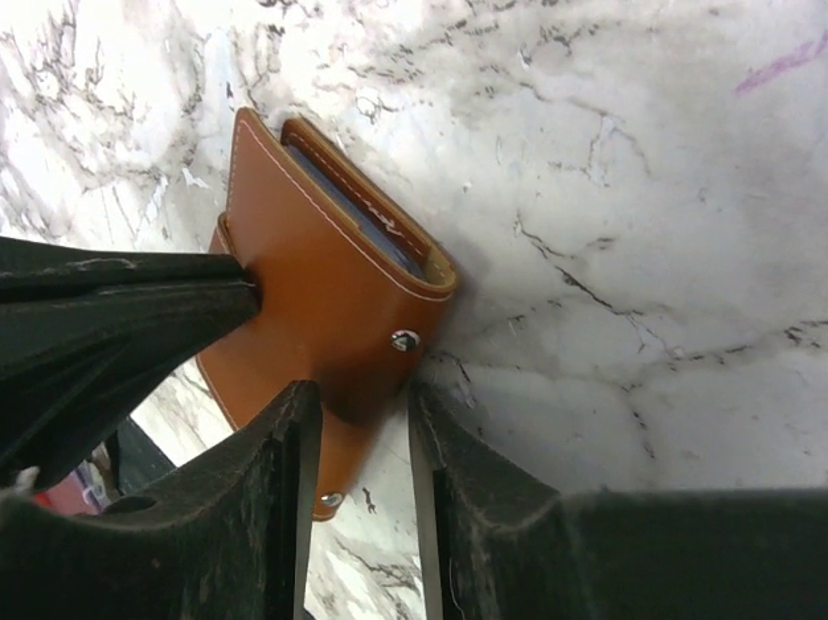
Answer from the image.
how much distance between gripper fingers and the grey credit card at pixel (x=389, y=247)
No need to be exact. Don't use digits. four centimetres
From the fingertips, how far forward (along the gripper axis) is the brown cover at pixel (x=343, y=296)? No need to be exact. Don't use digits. one centimetre
